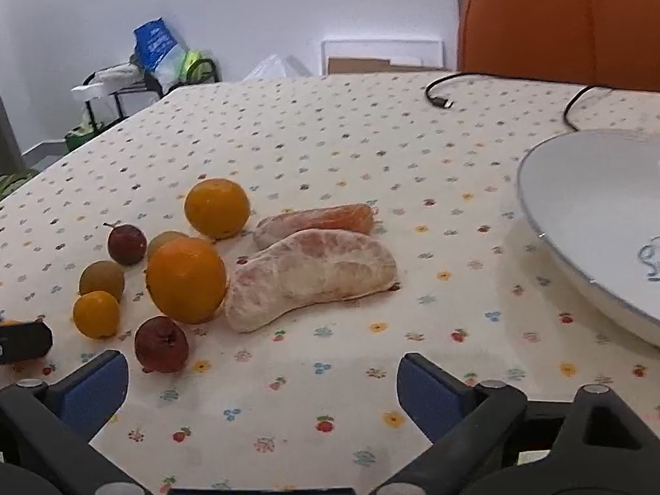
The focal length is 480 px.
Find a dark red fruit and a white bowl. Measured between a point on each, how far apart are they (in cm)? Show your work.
Dark red fruit: pixel (160, 341), depth ≈ 20.3 cm
White bowl: pixel (652, 225), depth ≈ 22.3 cm
Gap in the image plane ≈ 28.8 cm
Depth gap = 22.3 − 20.3 = 2.0 cm
Distance = √(gap in the image plane² + depth gap²) = √(28.8² + 2.0²) = 28.9 cm
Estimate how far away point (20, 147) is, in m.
2.620
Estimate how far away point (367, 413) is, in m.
0.174
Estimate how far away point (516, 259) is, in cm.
23.0
